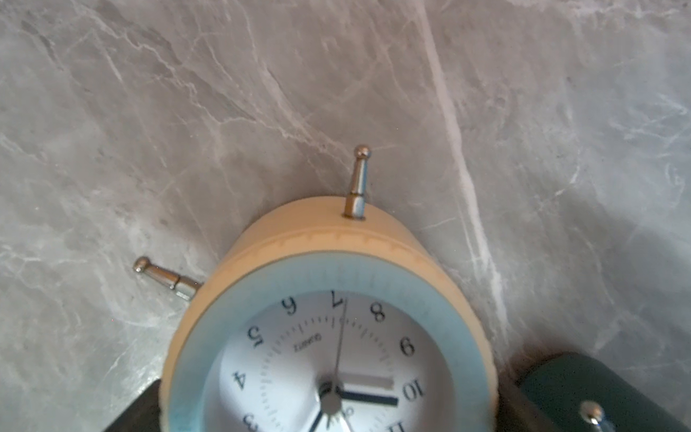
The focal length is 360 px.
depth order the spot at (x=479, y=407) vs the spot at (x=401, y=202) - farther: spot at (x=401, y=202)
depth order the spot at (x=625, y=87) vs the cream-and-blue alarm clock near (x=330, y=368) - farther: spot at (x=625, y=87)
depth order the spot at (x=454, y=335) vs the spot at (x=664, y=385) - farther: spot at (x=664, y=385)
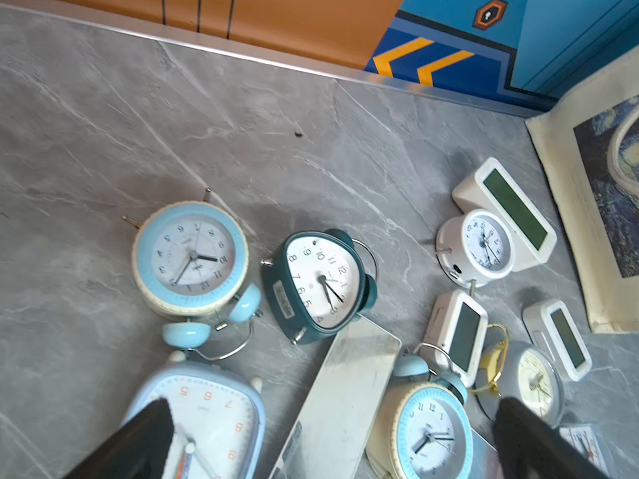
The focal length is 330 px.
depth order the cream round clock near (x=430, y=444) vs the pale-blue square clock near (x=227, y=430) - farther: cream round clock
depth order the tabletop near (x=78, y=144) vs the spot at (x=161, y=213) - farther: tabletop near (x=78, y=144)
depth order the spot at (x=491, y=5) vs the spot at (x=556, y=394) - farther: spot at (x=491, y=5)
